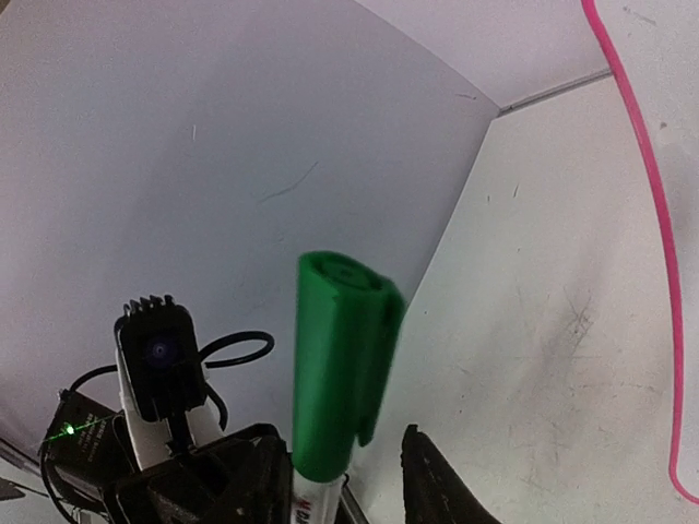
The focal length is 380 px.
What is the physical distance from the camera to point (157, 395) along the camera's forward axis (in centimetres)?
15.0

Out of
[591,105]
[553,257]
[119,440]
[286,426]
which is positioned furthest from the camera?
[286,426]

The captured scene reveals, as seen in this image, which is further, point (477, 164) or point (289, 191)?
point (477, 164)

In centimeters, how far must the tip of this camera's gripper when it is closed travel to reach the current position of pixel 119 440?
18.3

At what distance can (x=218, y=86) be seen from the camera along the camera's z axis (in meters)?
0.554

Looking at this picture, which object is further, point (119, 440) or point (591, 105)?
point (591, 105)

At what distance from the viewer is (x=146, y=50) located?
0.509m

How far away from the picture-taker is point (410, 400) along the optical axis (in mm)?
509

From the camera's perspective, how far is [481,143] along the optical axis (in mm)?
709

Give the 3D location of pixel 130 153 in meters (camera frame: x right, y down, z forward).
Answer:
(-0.336, -0.175, 0.521)

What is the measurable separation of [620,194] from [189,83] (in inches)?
24.90

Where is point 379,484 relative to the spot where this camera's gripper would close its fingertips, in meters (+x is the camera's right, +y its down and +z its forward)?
(0.051, 0.257, 0.369)

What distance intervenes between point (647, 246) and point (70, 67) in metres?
0.840

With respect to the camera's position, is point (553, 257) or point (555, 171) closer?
point (553, 257)

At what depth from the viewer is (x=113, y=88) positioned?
19.66 inches

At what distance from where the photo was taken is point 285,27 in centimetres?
57.6

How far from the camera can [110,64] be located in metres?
0.493

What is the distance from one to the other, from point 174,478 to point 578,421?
0.315m

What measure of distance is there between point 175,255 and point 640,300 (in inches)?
23.90

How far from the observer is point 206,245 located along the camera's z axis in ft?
1.871

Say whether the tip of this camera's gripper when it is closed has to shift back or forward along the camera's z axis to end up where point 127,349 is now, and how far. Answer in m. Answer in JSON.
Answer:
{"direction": "forward", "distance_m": 0.048}

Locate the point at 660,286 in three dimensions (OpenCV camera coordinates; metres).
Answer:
(0.279, 0.020, 0.248)

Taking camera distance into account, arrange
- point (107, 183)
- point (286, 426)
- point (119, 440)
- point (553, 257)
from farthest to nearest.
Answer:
point (286, 426) > point (107, 183) > point (553, 257) > point (119, 440)

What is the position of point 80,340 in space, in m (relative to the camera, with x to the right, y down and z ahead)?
(-0.434, 0.128, 0.516)

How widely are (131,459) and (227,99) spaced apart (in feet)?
1.775

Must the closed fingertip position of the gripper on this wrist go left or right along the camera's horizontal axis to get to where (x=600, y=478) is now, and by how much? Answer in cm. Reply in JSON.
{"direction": "right", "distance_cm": 20.5}

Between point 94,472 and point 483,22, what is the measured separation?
73.5 centimetres
